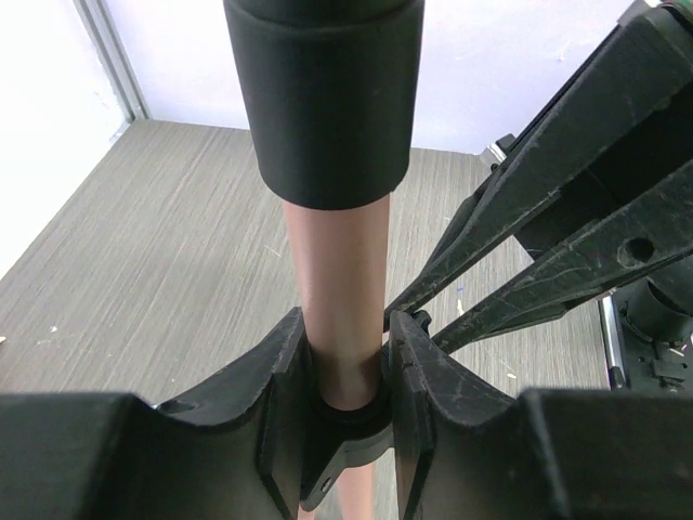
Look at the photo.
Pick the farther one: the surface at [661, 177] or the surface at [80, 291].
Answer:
Comparing the surface at [80, 291] and the surface at [661, 177], the more distant object is the surface at [80, 291].
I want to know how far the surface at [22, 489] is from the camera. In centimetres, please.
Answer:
The picture puts the surface at [22, 489] at a depth of 3.1 cm.
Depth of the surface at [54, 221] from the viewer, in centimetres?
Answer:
In this image, the depth of the surface at [54, 221] is roughly 63.2 cm.
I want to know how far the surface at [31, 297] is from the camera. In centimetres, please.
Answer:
Looking through the camera, the surface at [31, 297] is about 55.2 cm away.
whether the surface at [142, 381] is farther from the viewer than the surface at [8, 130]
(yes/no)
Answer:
no
